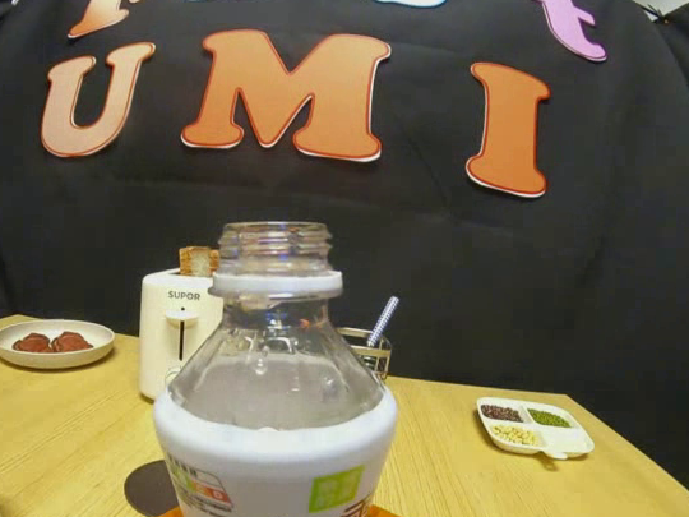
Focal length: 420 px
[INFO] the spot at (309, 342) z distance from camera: 9cm
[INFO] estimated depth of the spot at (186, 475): 7cm
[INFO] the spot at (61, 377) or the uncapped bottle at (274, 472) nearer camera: The uncapped bottle at (274, 472)
